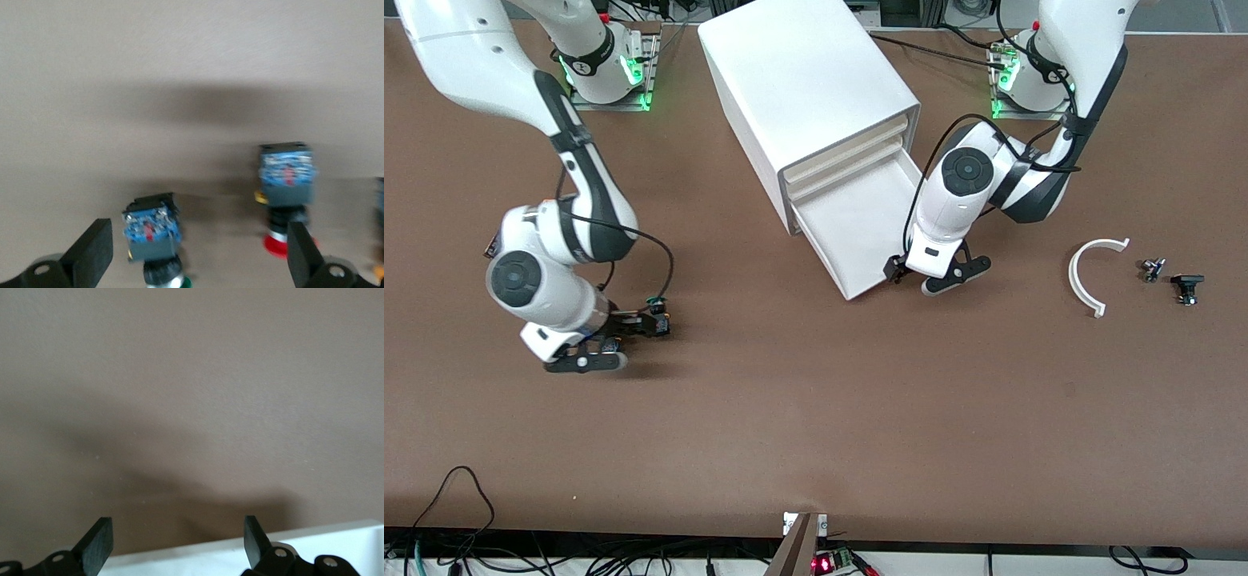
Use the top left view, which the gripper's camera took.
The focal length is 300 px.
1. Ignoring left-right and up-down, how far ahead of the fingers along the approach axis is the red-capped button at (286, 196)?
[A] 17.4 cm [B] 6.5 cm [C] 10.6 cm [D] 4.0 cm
D
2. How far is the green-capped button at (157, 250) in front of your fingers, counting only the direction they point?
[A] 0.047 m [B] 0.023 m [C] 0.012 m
A
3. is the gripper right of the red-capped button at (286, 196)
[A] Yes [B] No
B
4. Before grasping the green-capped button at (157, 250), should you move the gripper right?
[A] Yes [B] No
B
